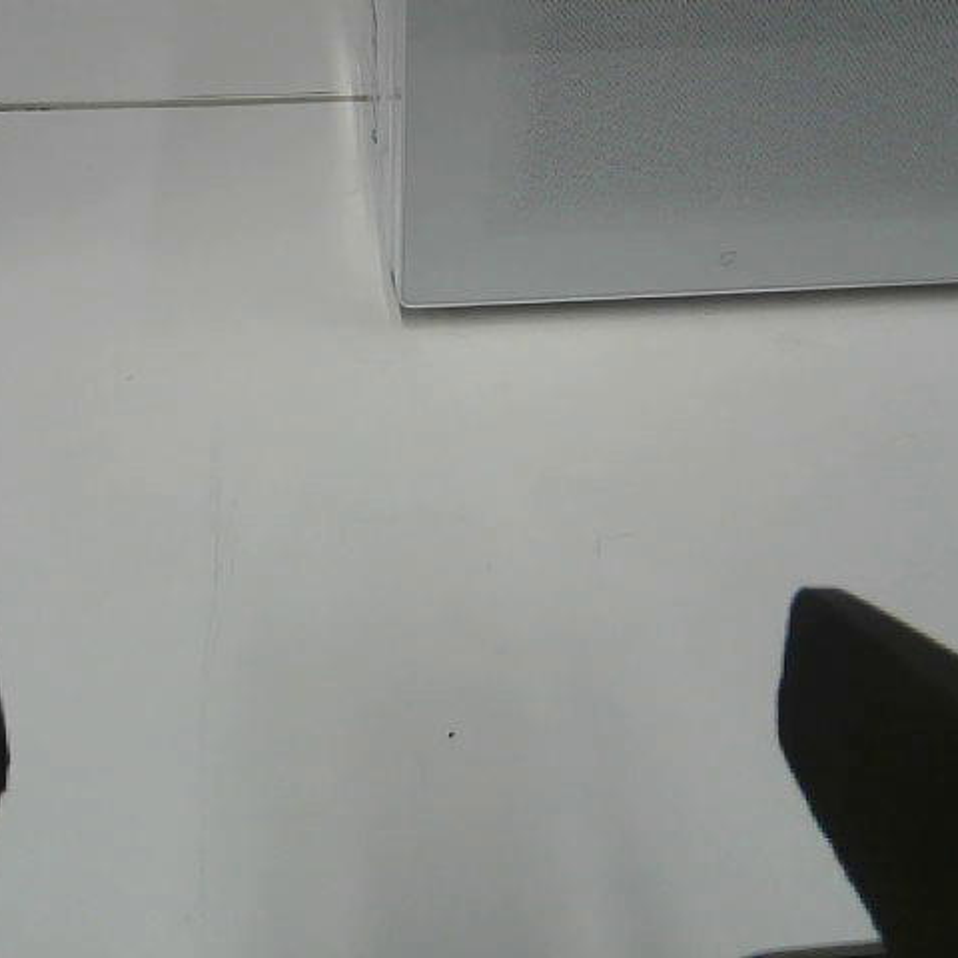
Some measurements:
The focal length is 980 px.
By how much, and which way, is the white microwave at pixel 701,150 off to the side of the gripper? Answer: About 15.2 cm to the right, I think.
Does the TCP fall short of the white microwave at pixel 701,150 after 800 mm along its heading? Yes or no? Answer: No.
